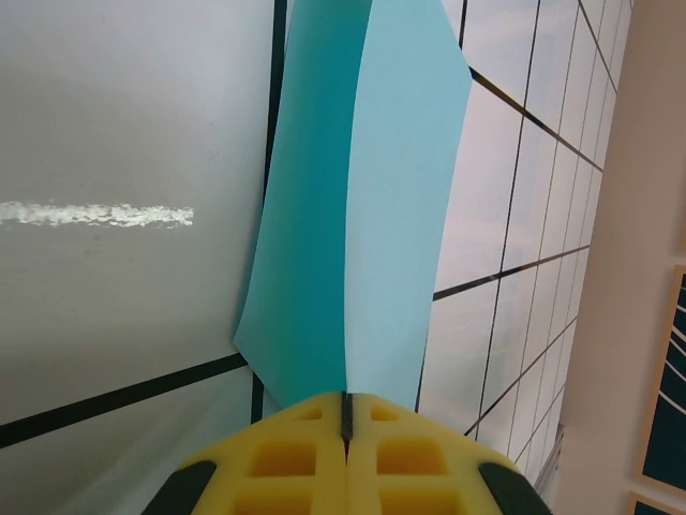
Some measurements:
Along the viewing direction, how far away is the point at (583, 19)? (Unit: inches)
The point at (583, 19) sits about 13.3 inches away.
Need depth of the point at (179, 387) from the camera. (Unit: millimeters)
Roughly 93 millimeters from the viewpoint.
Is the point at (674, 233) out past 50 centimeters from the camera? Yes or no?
yes
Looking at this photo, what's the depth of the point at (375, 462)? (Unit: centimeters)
Close to 6.4 centimeters.
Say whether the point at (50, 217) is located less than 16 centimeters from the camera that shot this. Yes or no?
yes
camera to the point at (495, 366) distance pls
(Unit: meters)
Maybe 0.295 meters.
